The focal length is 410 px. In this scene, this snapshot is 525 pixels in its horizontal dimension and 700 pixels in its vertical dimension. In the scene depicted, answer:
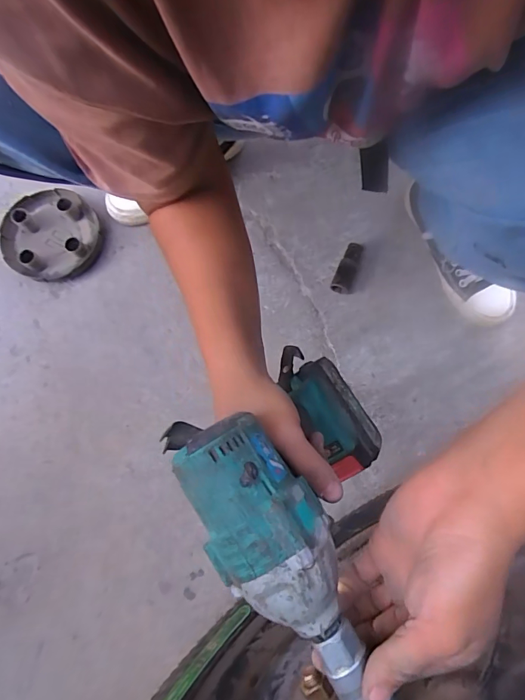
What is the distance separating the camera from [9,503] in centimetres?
59.5

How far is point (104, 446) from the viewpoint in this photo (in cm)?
59.8

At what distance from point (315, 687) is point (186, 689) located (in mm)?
132

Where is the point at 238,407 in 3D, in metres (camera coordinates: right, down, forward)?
(-0.015, 0.039, 0.277)

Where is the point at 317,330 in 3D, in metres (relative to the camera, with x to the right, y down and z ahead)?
(0.086, -0.029, 0.625)

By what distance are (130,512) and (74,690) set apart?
0.228 metres

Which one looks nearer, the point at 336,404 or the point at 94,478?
the point at 336,404

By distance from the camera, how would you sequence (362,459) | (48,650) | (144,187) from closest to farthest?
(144,187) < (362,459) < (48,650)

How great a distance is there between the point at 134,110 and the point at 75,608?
605mm

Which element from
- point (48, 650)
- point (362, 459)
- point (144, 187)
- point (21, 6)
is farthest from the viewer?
point (48, 650)

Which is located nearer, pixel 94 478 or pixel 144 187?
pixel 144 187

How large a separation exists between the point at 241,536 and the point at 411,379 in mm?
449

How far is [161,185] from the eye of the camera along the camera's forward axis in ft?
1.129

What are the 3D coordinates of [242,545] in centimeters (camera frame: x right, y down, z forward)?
(-1.0, 10.1, 21.1)

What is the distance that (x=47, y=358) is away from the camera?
2.141 ft

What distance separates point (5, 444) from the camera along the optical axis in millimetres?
622

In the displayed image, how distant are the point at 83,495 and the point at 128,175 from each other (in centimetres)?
45.1

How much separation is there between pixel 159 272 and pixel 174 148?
1.182ft

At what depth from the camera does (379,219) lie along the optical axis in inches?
25.37

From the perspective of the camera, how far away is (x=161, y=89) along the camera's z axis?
0.253 m

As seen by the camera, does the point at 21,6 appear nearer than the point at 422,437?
Yes

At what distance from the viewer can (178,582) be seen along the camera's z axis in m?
0.552

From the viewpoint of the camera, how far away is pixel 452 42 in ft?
0.655
